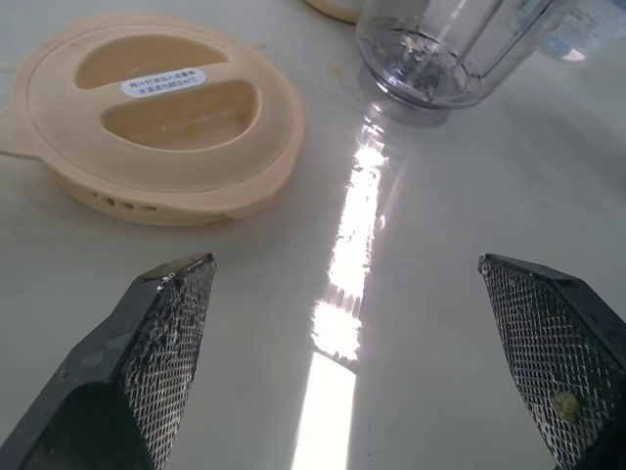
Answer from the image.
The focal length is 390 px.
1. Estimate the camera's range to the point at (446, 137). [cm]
Roughly 27.2 cm from the viewpoint.
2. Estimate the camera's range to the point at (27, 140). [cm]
Roughly 14.8 cm from the viewpoint.
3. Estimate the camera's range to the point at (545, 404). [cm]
Roughly 7.4 cm from the viewpoint.
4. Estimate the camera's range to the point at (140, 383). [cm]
Roughly 6.0 cm from the viewpoint.
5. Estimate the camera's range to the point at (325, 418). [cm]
Roughly 14.3 cm from the viewpoint.
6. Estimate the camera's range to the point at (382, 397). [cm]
Roughly 15.3 cm from the viewpoint.
